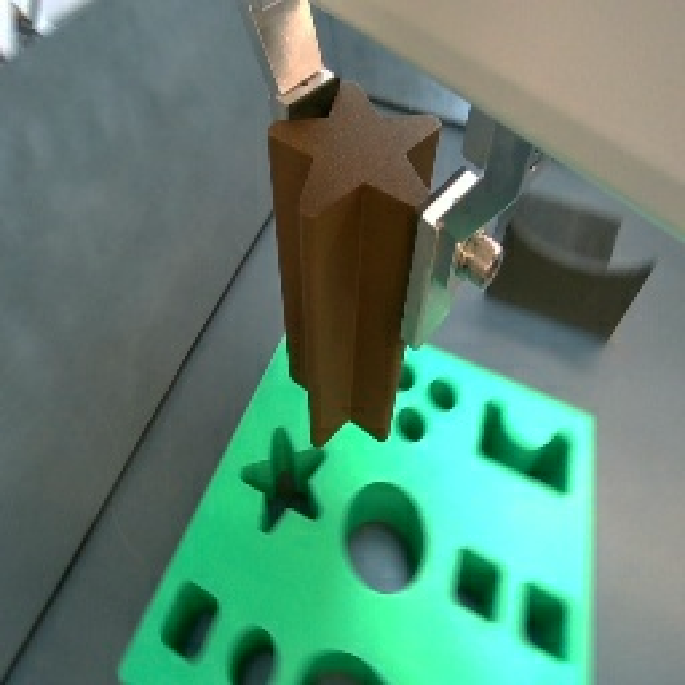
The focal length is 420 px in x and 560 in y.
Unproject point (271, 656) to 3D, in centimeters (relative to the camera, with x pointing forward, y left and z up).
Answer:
(26.1, 3.9, -14.7)

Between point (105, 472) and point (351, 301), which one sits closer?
point (351, 301)

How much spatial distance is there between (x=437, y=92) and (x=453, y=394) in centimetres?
40.6

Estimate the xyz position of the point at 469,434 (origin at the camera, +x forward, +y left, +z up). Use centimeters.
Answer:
(28.9, -9.3, -4.6)

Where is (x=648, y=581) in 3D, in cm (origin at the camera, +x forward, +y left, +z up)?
(29.3, -22.2, -12.5)

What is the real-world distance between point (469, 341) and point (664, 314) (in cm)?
20.7

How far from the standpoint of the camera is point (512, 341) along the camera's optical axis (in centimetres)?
39.6

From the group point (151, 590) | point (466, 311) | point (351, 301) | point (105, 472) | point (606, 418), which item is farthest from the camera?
point (466, 311)

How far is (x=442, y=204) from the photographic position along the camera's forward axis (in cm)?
10.3

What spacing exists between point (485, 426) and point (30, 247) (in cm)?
34.4

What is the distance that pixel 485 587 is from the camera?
26.5 centimetres

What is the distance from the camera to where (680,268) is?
45.1cm

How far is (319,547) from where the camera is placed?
0.819 ft

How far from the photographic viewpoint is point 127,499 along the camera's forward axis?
1.020ft

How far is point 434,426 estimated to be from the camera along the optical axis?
0.29m

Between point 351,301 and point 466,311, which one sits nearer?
point 351,301

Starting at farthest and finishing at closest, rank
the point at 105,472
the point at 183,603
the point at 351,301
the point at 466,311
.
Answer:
the point at 466,311 > the point at 105,472 > the point at 183,603 > the point at 351,301

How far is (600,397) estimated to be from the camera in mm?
367

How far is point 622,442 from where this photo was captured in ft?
1.13

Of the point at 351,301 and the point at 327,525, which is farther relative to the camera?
the point at 327,525

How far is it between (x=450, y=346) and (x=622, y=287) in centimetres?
15.1

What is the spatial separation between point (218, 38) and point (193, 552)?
0.39 metres

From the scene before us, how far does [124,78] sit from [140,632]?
12.90 inches
